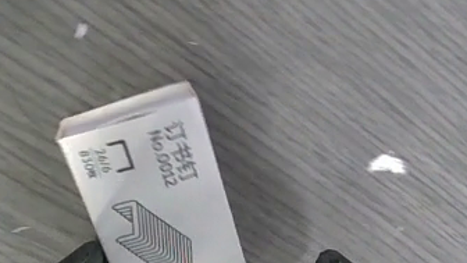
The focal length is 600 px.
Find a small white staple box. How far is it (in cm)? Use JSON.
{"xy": [138, 149], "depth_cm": 12.5}
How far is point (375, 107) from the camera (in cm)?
15.0
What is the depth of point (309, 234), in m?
0.160
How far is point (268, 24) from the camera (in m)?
0.138
